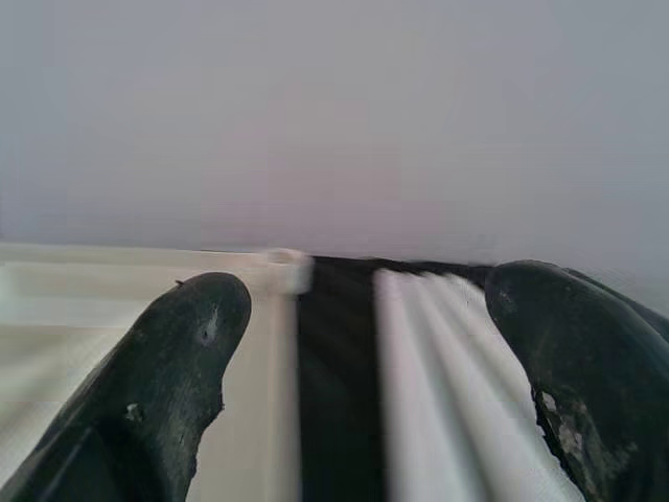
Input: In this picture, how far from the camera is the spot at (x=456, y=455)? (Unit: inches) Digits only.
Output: 10.7
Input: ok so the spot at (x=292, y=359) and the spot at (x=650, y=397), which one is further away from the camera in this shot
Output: spot at (x=292, y=359)
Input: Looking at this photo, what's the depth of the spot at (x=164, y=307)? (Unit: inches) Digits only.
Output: 3.1
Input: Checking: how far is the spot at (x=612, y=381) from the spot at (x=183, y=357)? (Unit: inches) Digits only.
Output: 2.6
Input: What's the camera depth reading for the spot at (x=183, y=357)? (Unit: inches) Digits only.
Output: 2.7
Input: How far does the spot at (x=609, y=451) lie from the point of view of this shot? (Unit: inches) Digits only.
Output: 2.5
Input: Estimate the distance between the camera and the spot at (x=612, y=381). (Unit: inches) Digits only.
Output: 2.5
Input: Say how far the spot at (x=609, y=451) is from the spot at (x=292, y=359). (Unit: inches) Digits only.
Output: 13.0
